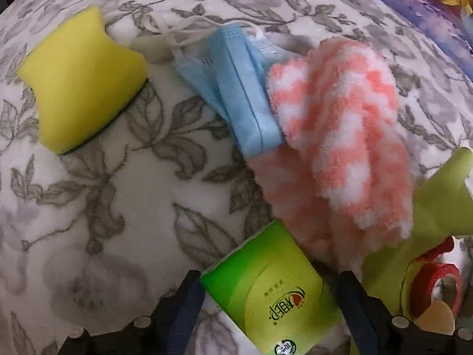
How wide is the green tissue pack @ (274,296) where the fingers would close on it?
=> 4.5 centimetres.
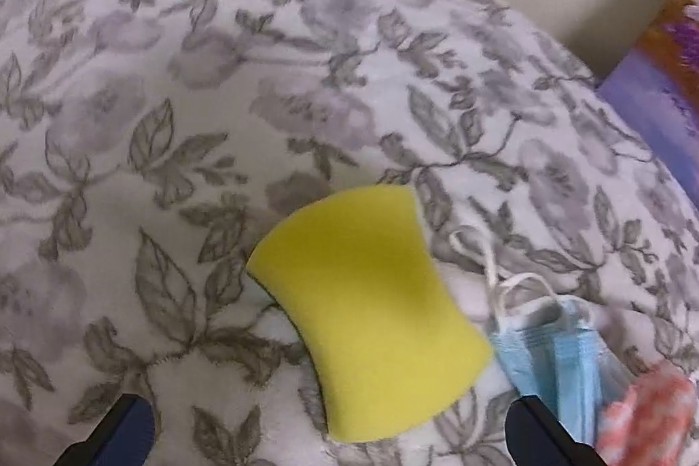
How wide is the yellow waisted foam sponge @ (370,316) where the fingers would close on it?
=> 6.2 centimetres.
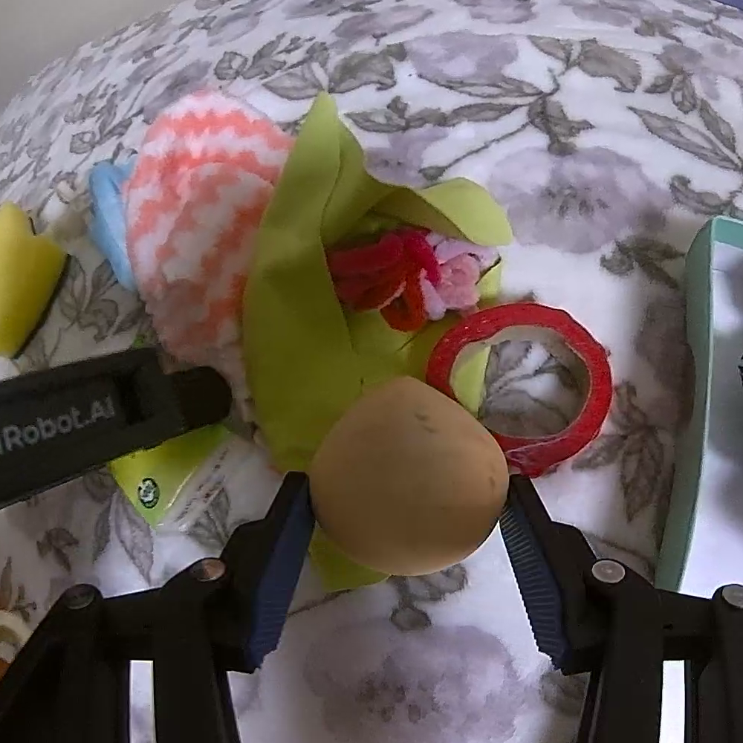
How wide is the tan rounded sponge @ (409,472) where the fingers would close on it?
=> 4.7 centimetres.
